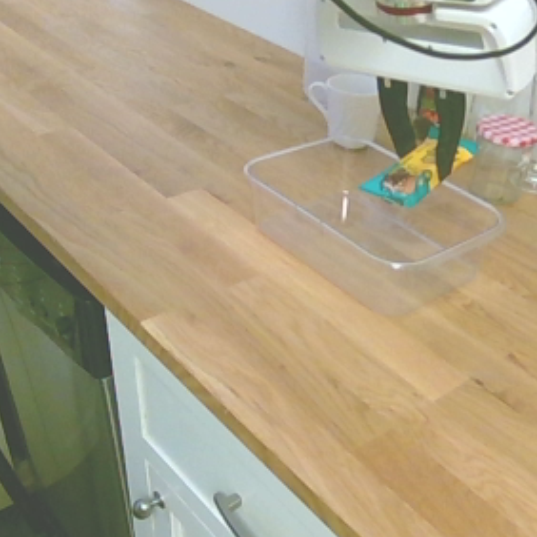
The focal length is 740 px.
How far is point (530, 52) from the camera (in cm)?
58.1
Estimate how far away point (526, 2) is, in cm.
56.4
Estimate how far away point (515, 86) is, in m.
0.578
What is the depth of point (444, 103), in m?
0.636
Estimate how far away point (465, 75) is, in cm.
59.7
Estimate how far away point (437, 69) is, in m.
0.610
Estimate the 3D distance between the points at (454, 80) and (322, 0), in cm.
13.8
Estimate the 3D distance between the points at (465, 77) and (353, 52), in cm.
11.3
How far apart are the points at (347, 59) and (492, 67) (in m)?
0.145
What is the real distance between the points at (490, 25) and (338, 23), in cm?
15.4
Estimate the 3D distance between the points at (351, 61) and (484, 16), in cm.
15.0
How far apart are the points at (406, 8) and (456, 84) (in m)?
0.073
